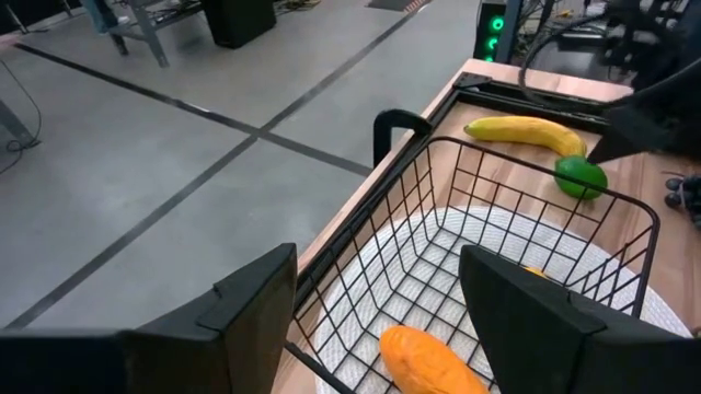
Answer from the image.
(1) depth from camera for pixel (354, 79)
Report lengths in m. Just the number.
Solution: 2.614
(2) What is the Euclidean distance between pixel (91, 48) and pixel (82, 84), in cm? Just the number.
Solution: 85.4
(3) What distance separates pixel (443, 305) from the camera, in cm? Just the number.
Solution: 38.6
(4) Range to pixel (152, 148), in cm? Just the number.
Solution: 218.8
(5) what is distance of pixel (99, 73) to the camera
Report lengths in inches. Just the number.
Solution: 119.9
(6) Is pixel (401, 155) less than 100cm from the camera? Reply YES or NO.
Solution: YES.
